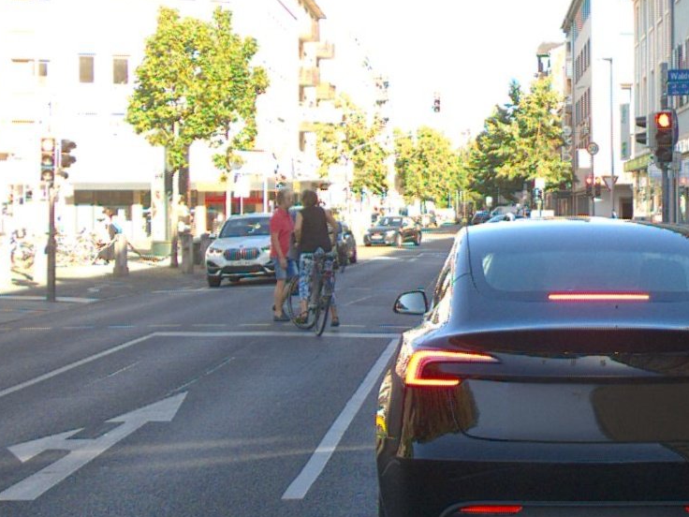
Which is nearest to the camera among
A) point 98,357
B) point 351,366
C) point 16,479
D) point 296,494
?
point 296,494

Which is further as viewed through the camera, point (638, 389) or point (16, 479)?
point (16, 479)

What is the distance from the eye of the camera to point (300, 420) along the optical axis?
11.2 m

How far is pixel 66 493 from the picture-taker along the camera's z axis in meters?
8.52

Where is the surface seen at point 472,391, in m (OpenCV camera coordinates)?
(0.48, 0.48, 5.71)

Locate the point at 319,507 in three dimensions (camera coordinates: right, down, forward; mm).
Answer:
(-122, 1223, 7950)

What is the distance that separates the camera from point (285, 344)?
17692 mm

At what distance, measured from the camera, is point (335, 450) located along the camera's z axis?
965 centimetres

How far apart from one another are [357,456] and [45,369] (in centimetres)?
712

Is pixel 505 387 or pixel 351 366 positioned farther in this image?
pixel 351 366

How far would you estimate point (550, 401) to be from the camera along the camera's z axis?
568 centimetres

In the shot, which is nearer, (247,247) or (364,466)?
(364,466)

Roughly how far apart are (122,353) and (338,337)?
254 cm

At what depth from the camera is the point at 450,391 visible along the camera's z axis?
227 inches

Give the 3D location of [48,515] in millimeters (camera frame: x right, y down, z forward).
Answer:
(-1476, 1235, 7944)

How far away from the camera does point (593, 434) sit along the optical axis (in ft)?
18.5

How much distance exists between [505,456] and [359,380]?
7.97 m

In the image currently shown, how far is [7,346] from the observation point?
19.4 m

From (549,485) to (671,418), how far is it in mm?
518

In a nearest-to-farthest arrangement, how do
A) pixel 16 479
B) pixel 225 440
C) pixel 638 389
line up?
pixel 638 389, pixel 16 479, pixel 225 440

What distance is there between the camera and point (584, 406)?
568 cm

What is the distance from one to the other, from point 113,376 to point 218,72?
101 feet

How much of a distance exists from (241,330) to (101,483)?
36.6 ft
